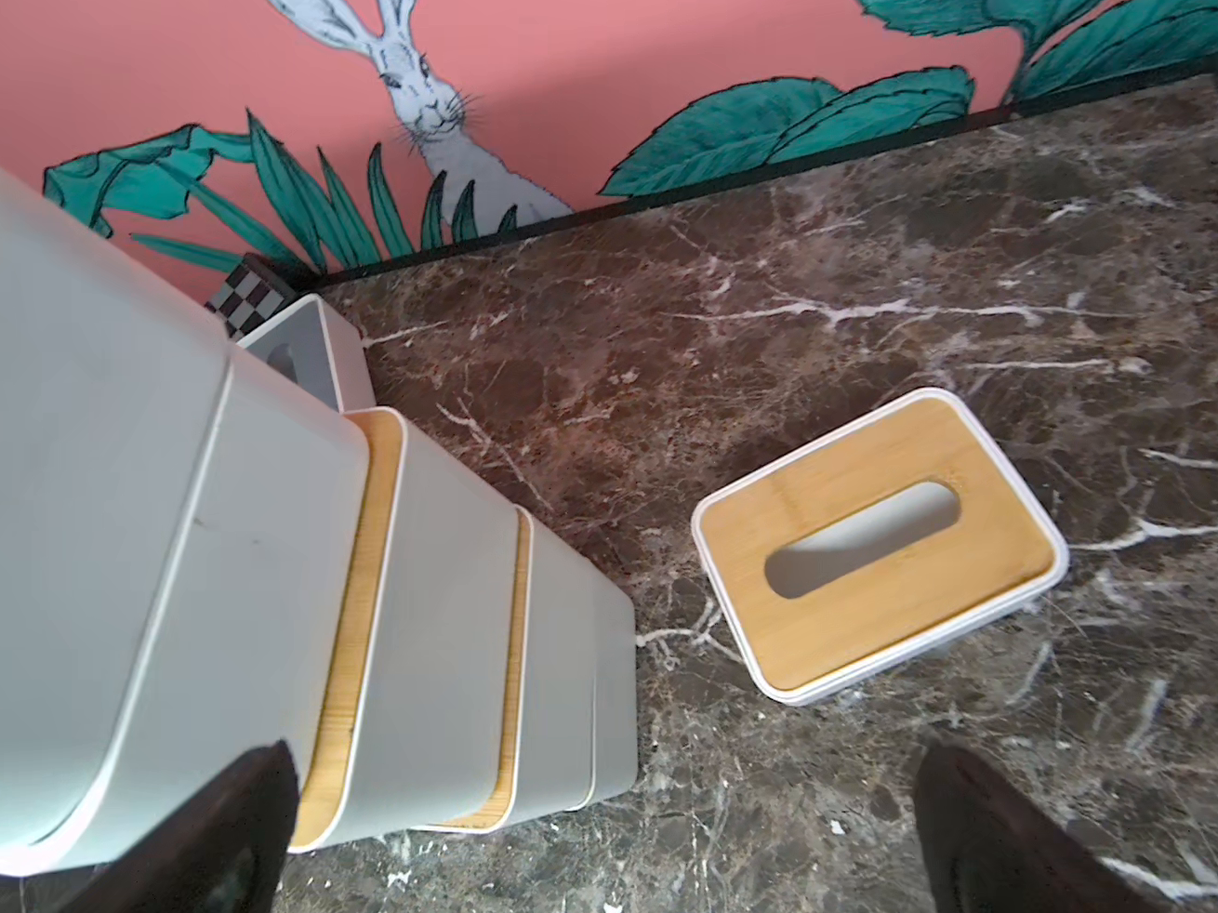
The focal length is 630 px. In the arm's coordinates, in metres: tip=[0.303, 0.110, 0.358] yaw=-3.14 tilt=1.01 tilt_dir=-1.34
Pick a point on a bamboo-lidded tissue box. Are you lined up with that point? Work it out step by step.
Bamboo-lidded tissue box: at (882, 541)
Where the gripper would land if lowered straight down: (795, 788)
Gap right in the image ≈ 0.071 m
Gap up in the image ≈ 0.121 m
Image right, in the arm's axes = (cos(yaw), sin(yaw)) = (cos(-3.14), sin(-3.14)) = (-1.000, -0.002)
Image up, in the arm's axes = (-sin(yaw), cos(yaw)) = (0.002, -1.000)
Move = gap right × image right + gap up × image up = 0.071 × (-1.000, -0.002) + 0.121 × (0.002, -1.000) = (-0.071, -0.121) m
Target = tip + move = (0.303, 0.110) + (-0.071, -0.121) = (0.232, -0.011) m
Length of the move = √((-0.071)² + (-0.121)²) = 0.140 m
Lined up (within 0.02 m)? 0.140 ≥ 0.02, so no
